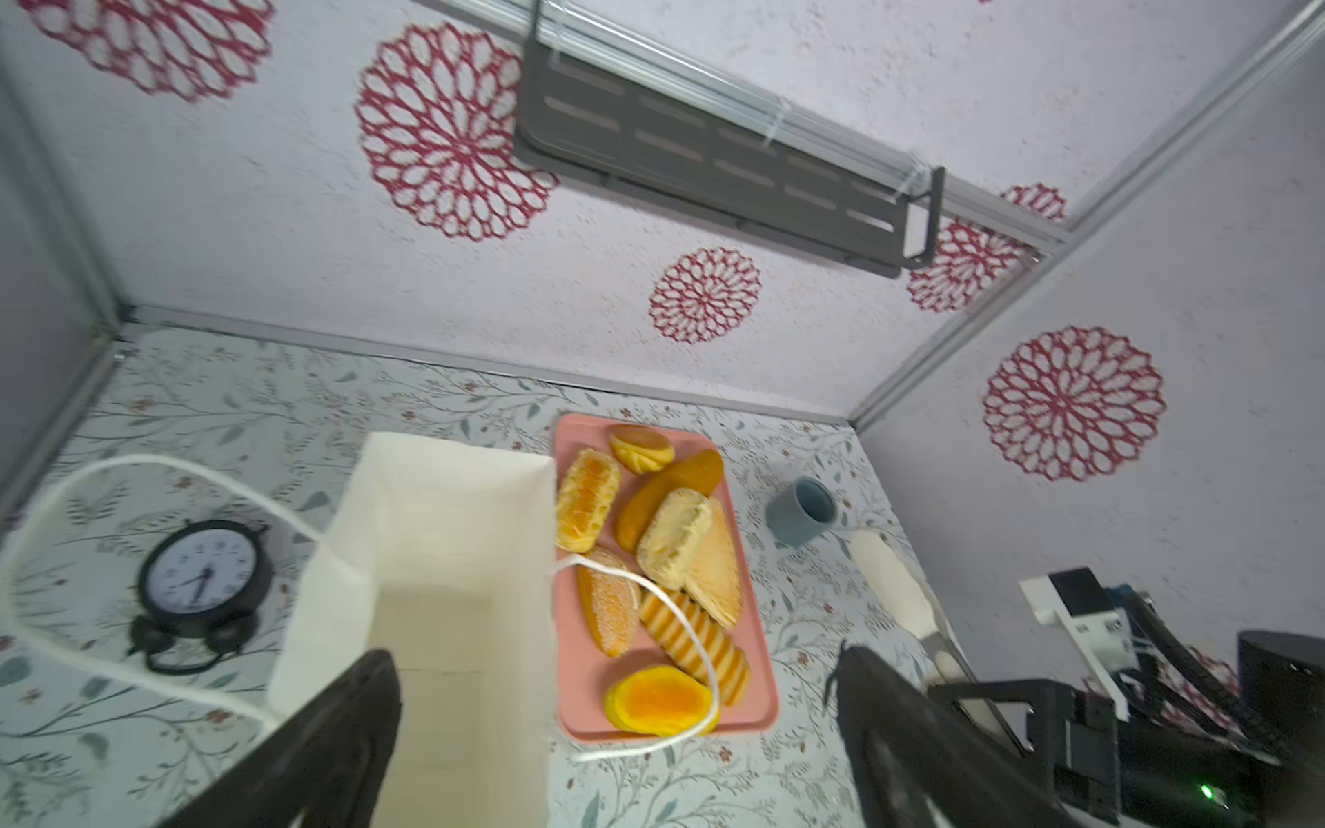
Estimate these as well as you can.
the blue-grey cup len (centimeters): 10
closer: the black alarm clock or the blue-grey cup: black alarm clock
